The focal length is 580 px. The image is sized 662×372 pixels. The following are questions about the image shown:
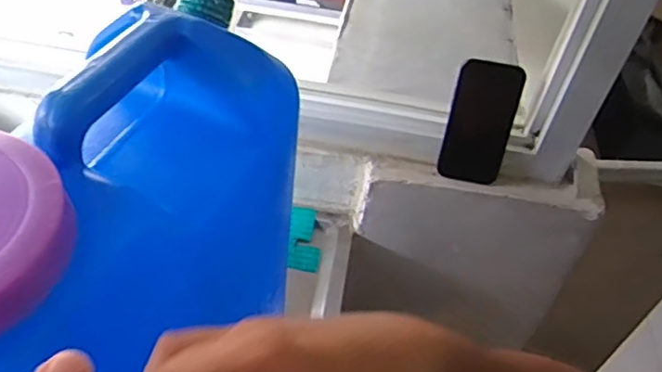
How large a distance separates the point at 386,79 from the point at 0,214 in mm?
784

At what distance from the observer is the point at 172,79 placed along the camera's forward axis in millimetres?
398

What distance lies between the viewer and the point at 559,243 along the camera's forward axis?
2.396ft

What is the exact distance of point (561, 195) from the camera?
0.700 m

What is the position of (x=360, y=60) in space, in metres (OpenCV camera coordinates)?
(0.051, -0.214, 0.989)

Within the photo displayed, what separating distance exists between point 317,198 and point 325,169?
0.181 ft

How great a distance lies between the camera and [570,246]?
28.91 inches

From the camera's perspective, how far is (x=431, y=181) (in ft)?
2.327

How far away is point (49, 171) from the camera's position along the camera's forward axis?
27.8 cm

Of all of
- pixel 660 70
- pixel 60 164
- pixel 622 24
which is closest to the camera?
pixel 60 164

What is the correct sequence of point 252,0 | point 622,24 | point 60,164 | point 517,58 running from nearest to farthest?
point 60,164, point 622,24, point 517,58, point 252,0

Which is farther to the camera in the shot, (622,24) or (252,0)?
(252,0)

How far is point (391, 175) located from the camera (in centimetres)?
71.2

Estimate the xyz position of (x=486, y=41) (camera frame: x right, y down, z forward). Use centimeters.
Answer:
(29.8, -27.6, 110.8)

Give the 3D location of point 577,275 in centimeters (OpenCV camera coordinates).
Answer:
(46.3, 16.7, 109.5)

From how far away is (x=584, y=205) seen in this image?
69.8cm

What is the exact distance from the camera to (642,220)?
972 mm

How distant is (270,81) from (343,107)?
319 mm

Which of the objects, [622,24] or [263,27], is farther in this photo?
[263,27]

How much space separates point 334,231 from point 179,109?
41.8 cm

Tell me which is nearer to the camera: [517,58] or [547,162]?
[547,162]

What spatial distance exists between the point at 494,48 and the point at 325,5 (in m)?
0.529

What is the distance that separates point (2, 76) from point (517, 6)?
0.924 m
